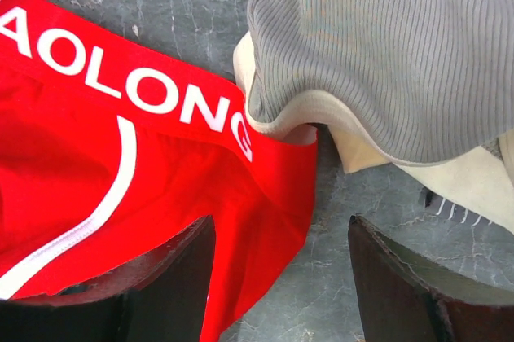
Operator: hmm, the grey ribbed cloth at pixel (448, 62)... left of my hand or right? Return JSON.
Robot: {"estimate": "right"}
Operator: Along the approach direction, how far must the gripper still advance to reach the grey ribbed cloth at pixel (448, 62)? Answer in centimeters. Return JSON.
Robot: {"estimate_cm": 1.3}
